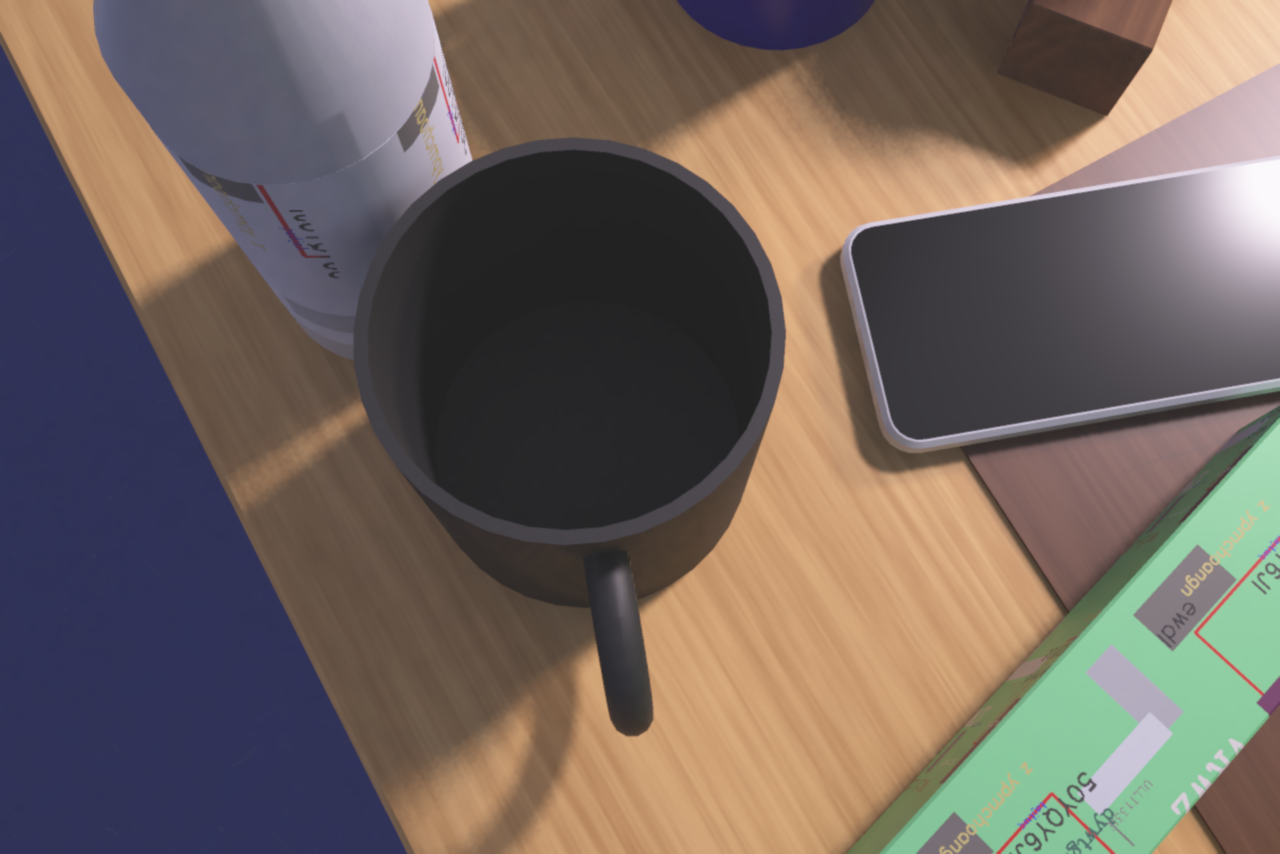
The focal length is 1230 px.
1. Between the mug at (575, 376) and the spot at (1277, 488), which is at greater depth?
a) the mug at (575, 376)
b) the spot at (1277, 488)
a
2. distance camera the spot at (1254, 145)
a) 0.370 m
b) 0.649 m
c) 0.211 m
a
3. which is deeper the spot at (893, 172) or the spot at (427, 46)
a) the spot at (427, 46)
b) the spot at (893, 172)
b
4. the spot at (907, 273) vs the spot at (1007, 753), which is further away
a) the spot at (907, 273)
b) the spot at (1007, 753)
a
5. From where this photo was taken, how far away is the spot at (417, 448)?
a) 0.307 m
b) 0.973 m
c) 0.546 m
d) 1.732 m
a
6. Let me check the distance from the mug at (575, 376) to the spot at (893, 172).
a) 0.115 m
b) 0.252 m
a
